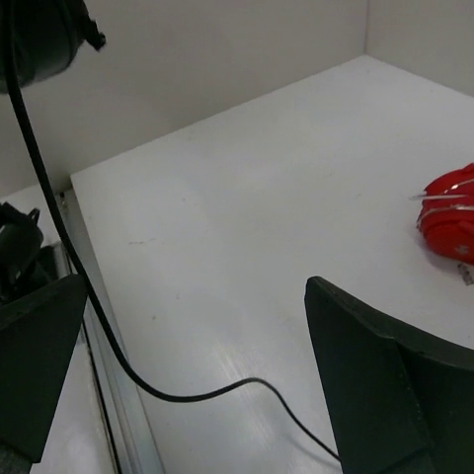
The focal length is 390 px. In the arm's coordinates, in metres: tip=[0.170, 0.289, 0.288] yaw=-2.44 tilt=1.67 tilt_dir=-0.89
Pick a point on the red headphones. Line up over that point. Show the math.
Red headphones: at (466, 224)
Where the gripper would land: below the picture
Error right in the picture ≈ 0.238 m
Error up in the picture ≈ 0.202 m
Picture right, in the arm's axes = (cos(yaw), sin(yaw)) = (cos(-2.44), sin(-2.44)) = (-0.764, -0.645)
Picture up, in the arm's axes = (-sin(yaw), cos(yaw)) = (0.645, -0.764)
Move = error right × picture right + error up × picture up = 0.238 × (-0.764, -0.645) + 0.202 × (0.645, -0.764) = (-0.052, -0.308) m
Target = tip + move = (0.170, 0.289) + (-0.052, -0.308) = (0.118, -0.019) m
Length of the move = √((-0.052)² + (-0.308)²) = 0.312 m
Lined up to begin with (within 0.02 m)? 0.312 ≥ 0.02, so no
